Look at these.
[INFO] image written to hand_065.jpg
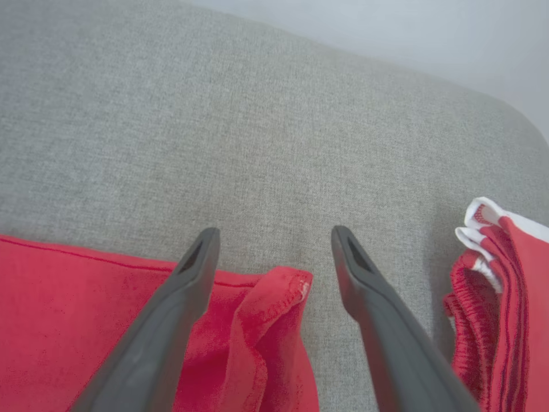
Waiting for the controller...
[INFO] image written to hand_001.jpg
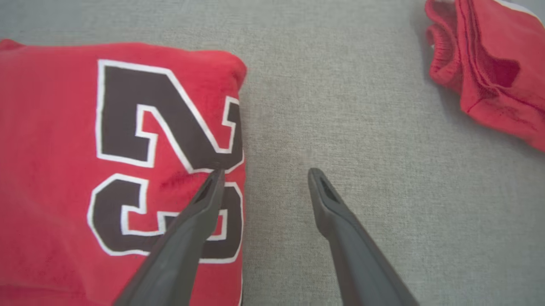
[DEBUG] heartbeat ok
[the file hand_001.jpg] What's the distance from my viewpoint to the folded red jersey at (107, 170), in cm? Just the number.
9.4
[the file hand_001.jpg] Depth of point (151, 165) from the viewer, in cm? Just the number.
9.4
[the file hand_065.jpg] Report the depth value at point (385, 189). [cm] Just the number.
18.9
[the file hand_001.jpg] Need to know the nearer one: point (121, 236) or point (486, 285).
point (121, 236)
